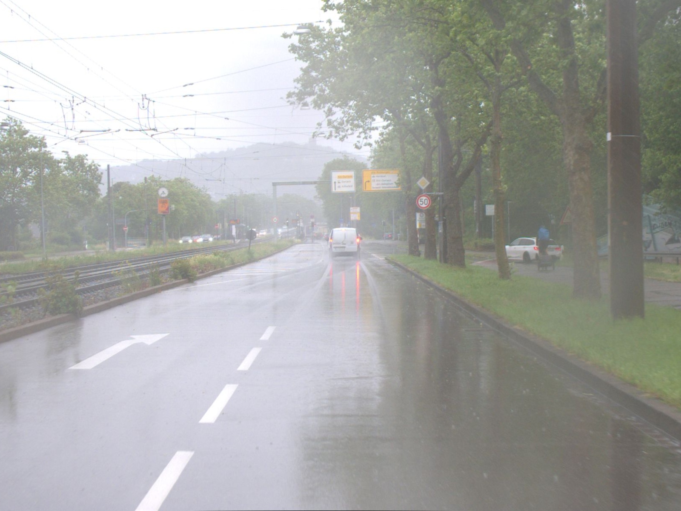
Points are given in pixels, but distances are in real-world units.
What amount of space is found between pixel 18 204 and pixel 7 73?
1.67 meters

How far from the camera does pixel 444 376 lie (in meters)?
60.1

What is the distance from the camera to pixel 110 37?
18.8 metres

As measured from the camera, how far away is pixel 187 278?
4126 cm

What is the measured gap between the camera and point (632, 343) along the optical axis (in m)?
16.4

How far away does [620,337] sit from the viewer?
17.0 m

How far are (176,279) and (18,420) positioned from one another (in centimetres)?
2081

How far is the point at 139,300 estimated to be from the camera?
1201 inches

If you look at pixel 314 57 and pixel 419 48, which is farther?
pixel 314 57

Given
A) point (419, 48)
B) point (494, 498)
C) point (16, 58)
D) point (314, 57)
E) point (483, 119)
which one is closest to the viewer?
point (494, 498)

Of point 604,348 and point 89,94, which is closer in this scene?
point 604,348

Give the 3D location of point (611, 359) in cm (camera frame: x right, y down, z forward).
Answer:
(275, 104, 1482)

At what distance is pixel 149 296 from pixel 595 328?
15.0 metres

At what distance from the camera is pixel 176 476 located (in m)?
9.07

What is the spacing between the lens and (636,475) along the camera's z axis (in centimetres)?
908

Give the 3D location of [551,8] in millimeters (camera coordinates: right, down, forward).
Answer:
(3757, -4366, 26044)

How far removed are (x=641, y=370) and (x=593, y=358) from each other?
228cm

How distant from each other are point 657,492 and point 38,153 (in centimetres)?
1185

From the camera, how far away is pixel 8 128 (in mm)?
18645

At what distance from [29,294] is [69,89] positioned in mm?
2694

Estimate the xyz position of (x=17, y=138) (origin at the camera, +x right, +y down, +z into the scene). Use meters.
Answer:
(-4.19, -1.50, 18.80)

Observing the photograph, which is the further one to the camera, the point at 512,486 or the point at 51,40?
the point at 51,40

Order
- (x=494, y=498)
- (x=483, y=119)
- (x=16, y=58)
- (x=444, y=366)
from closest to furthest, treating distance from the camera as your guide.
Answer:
1. (x=494, y=498)
2. (x=16, y=58)
3. (x=483, y=119)
4. (x=444, y=366)
